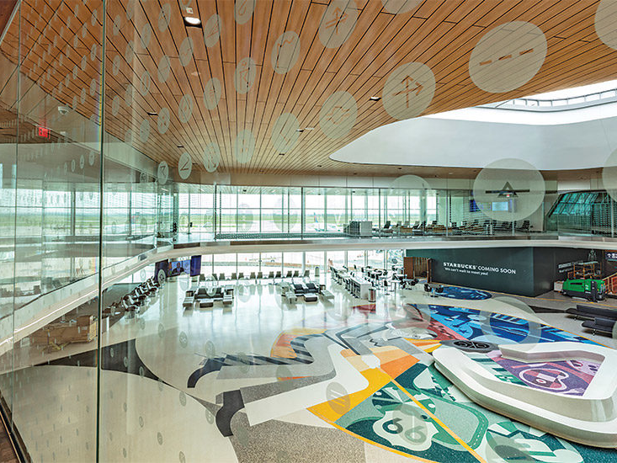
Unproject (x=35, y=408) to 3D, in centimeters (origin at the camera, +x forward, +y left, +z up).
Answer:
(205, 179, -117)

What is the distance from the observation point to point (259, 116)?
5058mm

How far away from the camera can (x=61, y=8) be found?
7.05ft

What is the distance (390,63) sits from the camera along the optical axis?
3192mm

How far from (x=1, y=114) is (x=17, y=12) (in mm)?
1090

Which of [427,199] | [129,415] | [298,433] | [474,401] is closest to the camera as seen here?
[129,415]

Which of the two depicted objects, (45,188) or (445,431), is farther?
(445,431)

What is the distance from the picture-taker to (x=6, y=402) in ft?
8.29

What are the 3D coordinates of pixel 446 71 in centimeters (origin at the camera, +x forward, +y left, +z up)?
(339, -155, 180)

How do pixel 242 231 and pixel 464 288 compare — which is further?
pixel 464 288

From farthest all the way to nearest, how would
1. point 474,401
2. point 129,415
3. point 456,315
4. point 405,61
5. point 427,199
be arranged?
1. point 427,199
2. point 456,315
3. point 474,401
4. point 405,61
5. point 129,415

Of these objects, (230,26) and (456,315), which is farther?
(456,315)

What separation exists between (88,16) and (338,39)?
6.14ft

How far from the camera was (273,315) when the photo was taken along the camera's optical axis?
986 cm

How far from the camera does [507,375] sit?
232 inches

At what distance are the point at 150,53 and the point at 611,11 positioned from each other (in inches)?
140

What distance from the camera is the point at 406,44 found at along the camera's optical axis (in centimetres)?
279

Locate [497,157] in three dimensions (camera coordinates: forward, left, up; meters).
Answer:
(10.21, -6.42, 2.50)

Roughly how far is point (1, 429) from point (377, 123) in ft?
19.1

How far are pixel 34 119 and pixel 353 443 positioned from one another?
491 centimetres

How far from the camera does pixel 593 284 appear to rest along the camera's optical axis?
34.9 feet

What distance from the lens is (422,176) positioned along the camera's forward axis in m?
12.7

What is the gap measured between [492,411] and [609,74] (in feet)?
16.3
